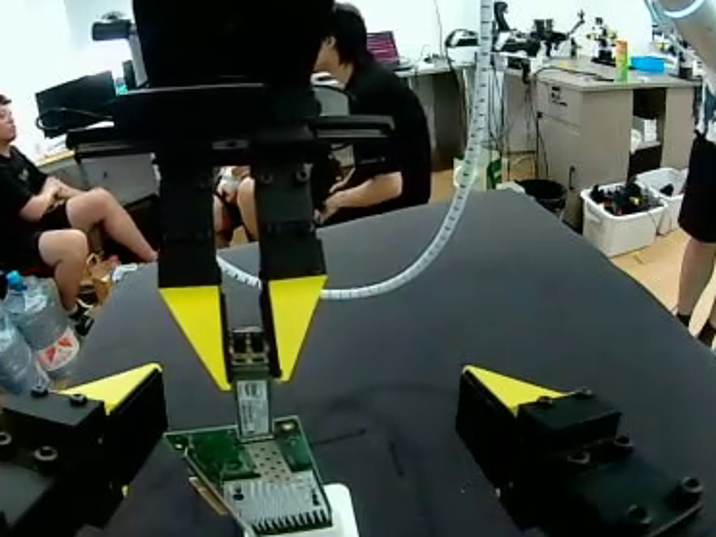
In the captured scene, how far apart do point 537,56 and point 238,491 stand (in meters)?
2.249

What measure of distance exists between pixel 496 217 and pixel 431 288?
200 millimetres

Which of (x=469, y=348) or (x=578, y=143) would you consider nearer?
(x=469, y=348)

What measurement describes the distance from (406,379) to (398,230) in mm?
282

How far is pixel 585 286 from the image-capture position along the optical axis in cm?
43.4

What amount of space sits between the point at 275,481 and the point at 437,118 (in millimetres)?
2717

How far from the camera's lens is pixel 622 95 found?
152.2 centimetres

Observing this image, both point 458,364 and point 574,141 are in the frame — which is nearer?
point 458,364

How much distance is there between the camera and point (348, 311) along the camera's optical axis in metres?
0.462

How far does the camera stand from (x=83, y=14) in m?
1.920

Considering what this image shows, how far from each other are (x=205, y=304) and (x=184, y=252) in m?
0.022

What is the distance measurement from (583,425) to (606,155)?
2.072 metres

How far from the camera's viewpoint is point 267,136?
0.153 meters

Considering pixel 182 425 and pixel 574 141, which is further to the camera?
pixel 574 141

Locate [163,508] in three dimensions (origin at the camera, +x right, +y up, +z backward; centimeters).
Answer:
(-14.9, -20.2, -26.1)

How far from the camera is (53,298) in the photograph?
1.354 m

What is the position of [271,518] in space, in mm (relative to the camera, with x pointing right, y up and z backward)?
(-49, -161, -219)

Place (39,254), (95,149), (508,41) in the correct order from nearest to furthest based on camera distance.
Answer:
(95,149)
(39,254)
(508,41)

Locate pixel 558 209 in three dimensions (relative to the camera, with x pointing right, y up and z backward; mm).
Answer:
(941, 247, -1717)

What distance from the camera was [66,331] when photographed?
4.610 ft

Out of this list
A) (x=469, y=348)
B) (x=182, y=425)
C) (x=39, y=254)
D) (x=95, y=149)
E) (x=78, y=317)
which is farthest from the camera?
(x=78, y=317)

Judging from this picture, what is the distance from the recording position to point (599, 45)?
2.204 metres

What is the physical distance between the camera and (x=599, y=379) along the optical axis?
324 millimetres
